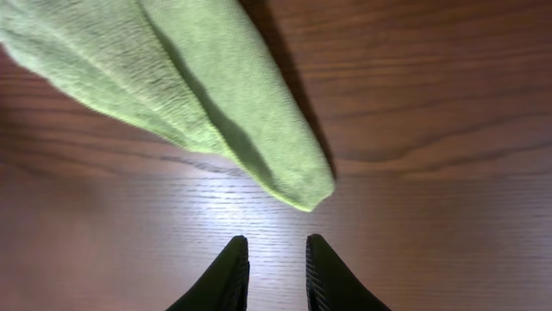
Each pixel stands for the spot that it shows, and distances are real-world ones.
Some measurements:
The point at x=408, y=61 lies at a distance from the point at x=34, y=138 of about 0.323 m.
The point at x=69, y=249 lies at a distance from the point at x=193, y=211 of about 0.158 m.
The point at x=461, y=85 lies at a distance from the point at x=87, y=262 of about 0.386 m.
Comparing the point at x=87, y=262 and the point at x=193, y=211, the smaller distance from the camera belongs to the point at x=193, y=211.
